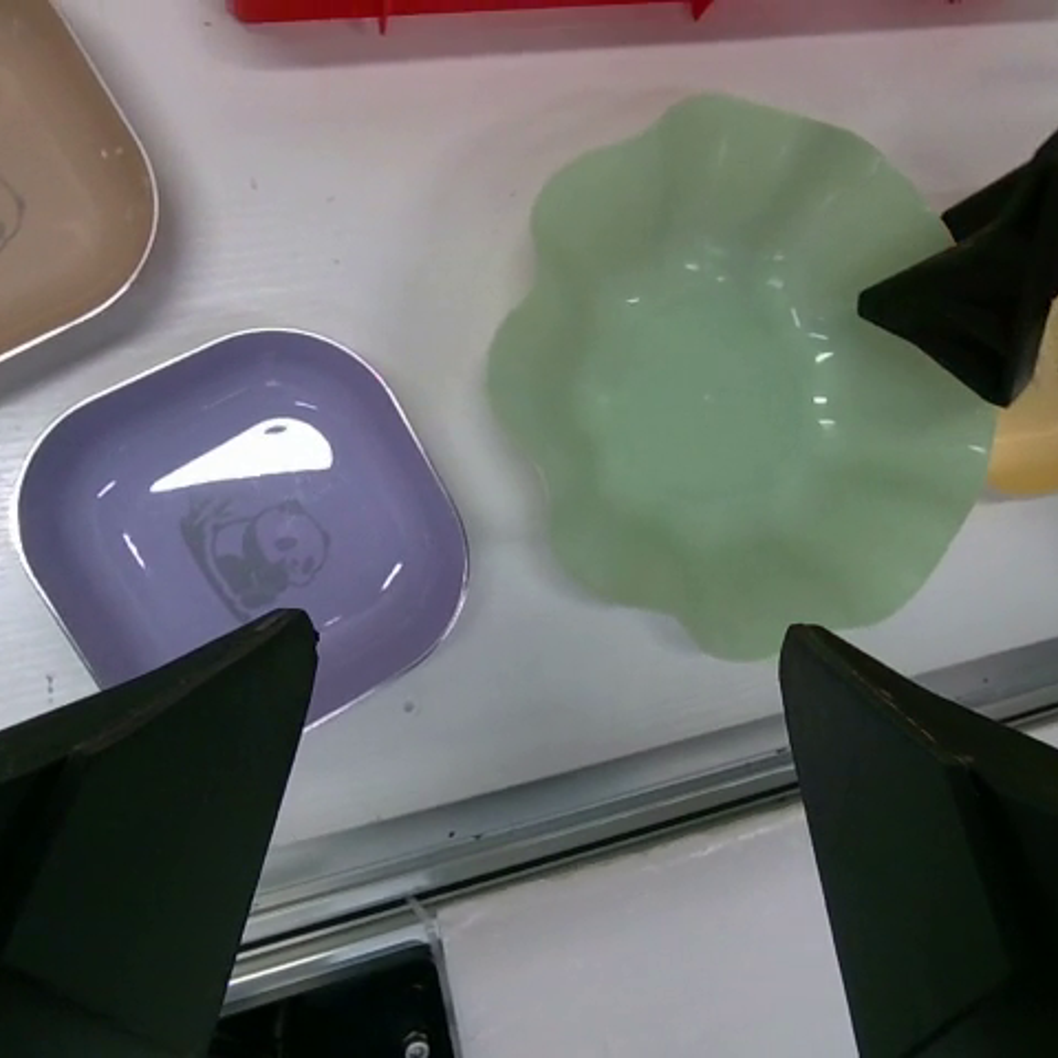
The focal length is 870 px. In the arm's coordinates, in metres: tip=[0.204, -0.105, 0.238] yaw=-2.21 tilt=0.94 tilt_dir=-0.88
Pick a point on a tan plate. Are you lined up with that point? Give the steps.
Tan plate: pixel (12, 175)
Where the gripper would land if it went straight down: (407, 584)
Offset right in the picture ≈ -0.148 m
Offset up in the picture ≈ 0.155 m
Picture right, in the arm's axes = (cos(yaw), sin(yaw)) = (cos(-2.21), sin(-2.21)) = (-0.597, -0.803)
Picture up, in the arm's axes = (-sin(yaw), cos(yaw)) = (0.803, -0.597)
Move = offset right × picture right + offset up × picture up = -0.148 × (-0.597, -0.803) + 0.155 × (0.803, -0.597) = (0.213, 0.026) m
Target = tip + move = (0.204, -0.105) + (0.213, 0.026) = (0.417, -0.079) m
Distance to move = √(0.213² + 0.026²) = 0.215 m
Lined up (within 0.02 m)? 0.215 ≥ 0.02, so no
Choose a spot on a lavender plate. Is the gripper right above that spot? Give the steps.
Lavender plate: pixel (252, 479)
Where the gripper would land if it went straight down: (407, 584)
Offset right in the picture ≈ -0.062 m
Offset up in the picture ≈ 0.043 m
Picture right, in the arm's axes = (cos(yaw), sin(yaw)) = (cos(-2.21), sin(-2.21)) = (-0.597, -0.803)
Picture up, in the arm's axes = (-sin(yaw), cos(yaw)) = (0.803, -0.597)
Move = offset right × picture right + offset up × picture up = -0.062 × (-0.597, -0.803) + 0.043 × (0.803, -0.597) = (0.072, 0.024) m
Target = tip + move = (0.204, -0.105) + (0.072, 0.024) = (0.276, -0.081) m
Distance to move = √(0.072² + 0.024²) = 0.076 m
Lined up (within 0.02 m)? 0.076 ≥ 0.02, so no
